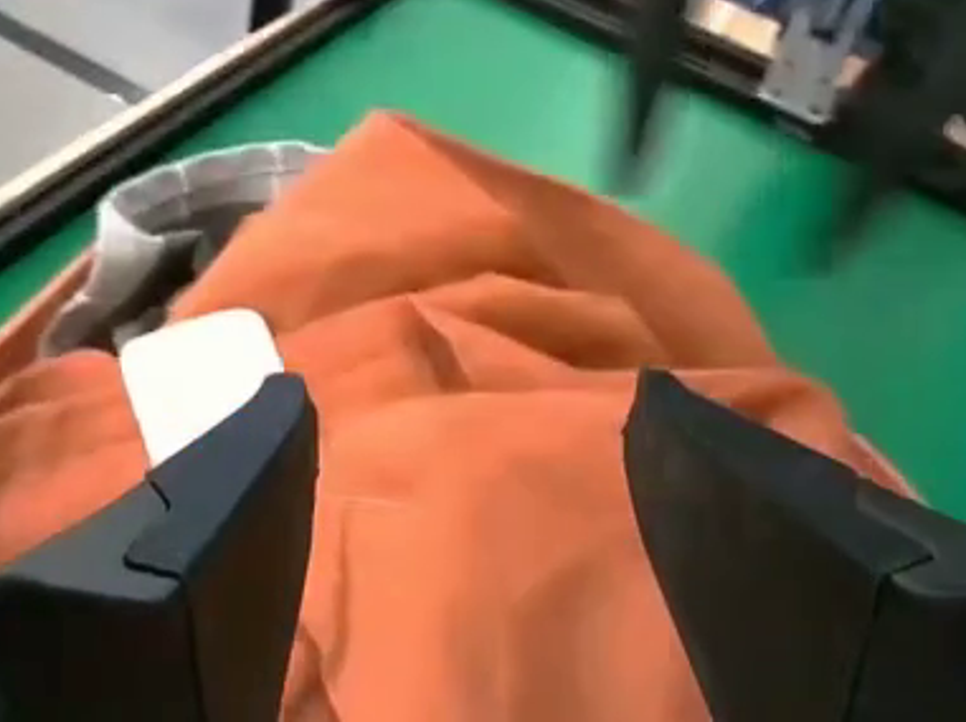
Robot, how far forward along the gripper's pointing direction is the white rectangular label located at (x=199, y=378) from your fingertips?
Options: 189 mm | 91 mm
91 mm

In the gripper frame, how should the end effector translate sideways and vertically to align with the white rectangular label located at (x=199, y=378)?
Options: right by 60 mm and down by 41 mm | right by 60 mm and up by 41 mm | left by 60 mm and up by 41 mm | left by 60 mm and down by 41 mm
left by 60 mm and down by 41 mm

